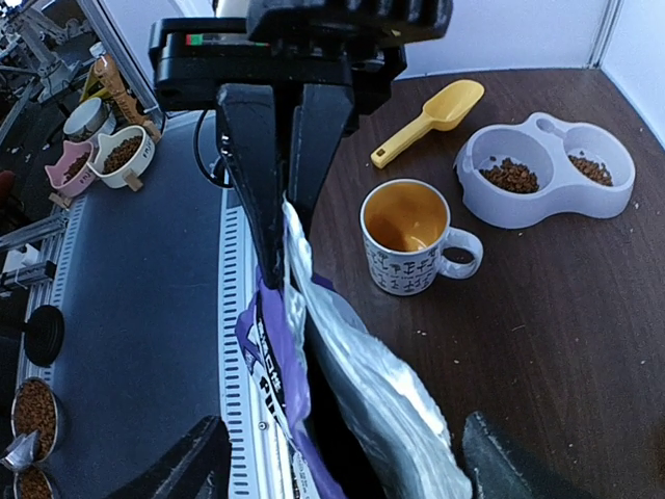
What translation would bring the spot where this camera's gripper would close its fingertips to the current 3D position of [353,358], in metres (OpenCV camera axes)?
(0.003, -0.023, 0.005)

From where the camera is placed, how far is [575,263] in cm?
40.3

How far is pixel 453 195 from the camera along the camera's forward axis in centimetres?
47.8

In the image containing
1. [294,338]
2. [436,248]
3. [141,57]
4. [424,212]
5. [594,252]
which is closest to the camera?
[294,338]

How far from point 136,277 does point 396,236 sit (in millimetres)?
395

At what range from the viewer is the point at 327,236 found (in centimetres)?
47.8

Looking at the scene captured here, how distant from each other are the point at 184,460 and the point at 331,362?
0.176ft

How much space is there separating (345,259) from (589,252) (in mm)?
346

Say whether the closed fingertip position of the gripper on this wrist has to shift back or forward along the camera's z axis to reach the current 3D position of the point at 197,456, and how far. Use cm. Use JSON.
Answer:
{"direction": "back", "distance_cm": 2.4}

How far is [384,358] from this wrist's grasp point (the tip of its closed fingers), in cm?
2.7

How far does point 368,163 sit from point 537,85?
401 millimetres

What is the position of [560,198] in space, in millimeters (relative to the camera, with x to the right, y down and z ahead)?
(305, -67, 415)

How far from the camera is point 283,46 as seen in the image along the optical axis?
105 millimetres

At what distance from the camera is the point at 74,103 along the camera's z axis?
2168 millimetres

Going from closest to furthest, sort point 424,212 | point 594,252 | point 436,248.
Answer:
point 436,248
point 424,212
point 594,252

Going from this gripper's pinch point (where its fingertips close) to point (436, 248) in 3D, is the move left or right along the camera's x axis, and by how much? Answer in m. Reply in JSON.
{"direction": "right", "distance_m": 0.093}

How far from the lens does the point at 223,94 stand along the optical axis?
4.20 inches

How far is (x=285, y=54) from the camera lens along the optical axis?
0.11m

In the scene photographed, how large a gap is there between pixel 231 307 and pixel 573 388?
444 millimetres

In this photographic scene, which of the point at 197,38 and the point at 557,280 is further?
the point at 557,280

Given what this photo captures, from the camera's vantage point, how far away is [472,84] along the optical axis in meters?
0.51

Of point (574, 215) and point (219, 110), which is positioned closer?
point (219, 110)

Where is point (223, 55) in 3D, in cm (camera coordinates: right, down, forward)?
(-3.9, -6.5, 10.4)

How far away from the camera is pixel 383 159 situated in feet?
1.65

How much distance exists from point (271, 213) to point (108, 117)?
0.79 meters

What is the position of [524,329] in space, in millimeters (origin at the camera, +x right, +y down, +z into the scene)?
(225, 99, 378)

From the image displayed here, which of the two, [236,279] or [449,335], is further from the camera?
[236,279]
